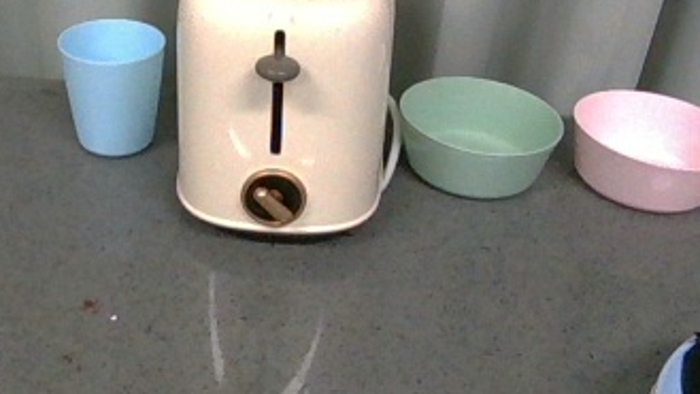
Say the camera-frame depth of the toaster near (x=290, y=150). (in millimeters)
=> About 503 mm from the camera.
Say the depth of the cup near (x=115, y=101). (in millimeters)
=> About 612 mm from the camera.
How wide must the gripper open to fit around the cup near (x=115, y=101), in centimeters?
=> 6.6 cm, roughly.
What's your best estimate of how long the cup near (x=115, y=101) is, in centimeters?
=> Estimated 10.9 cm.
